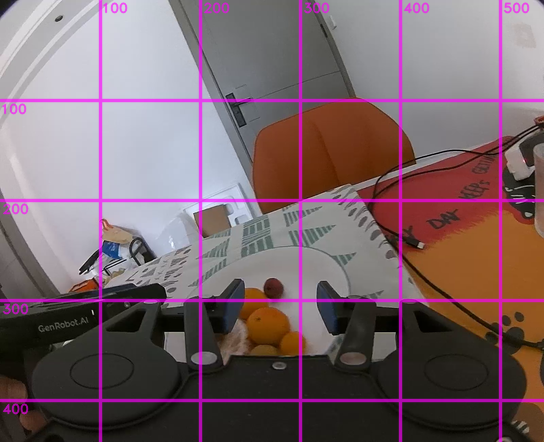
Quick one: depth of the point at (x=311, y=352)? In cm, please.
19.3
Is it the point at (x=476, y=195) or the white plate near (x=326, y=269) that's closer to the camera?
white plate near (x=326, y=269)
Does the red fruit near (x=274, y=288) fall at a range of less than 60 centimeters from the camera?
yes
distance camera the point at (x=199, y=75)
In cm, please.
138.6
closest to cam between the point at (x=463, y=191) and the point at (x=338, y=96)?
point at (x=463, y=191)
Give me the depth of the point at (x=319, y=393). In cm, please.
4.5
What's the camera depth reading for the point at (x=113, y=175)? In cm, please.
162.3
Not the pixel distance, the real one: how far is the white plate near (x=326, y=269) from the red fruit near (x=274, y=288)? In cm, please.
6.4
